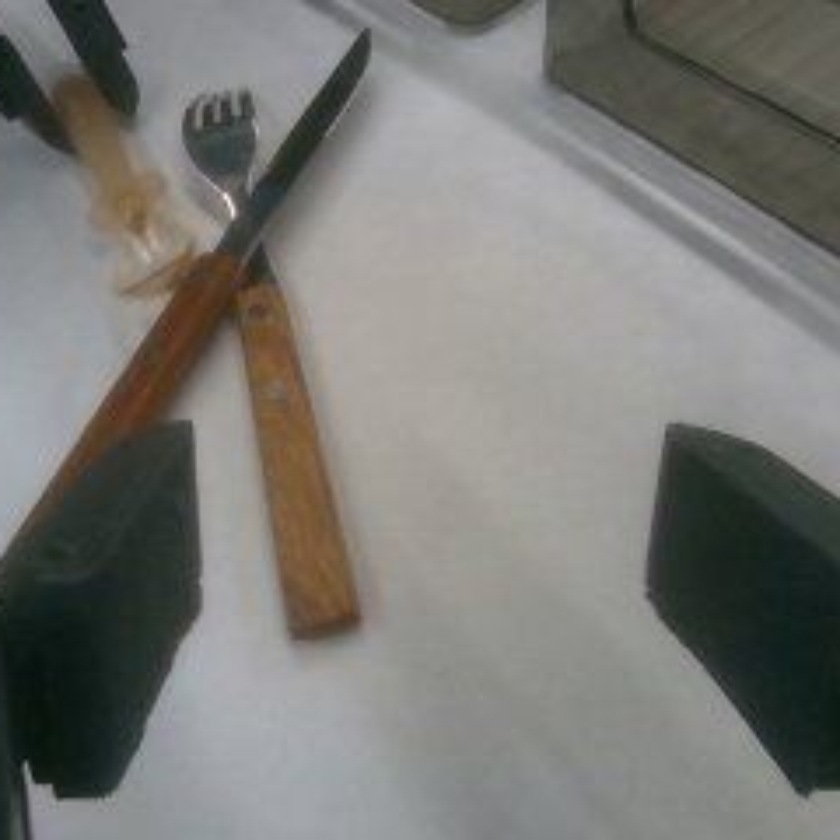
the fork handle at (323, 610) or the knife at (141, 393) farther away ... the knife
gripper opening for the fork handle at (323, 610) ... 0.6 inches
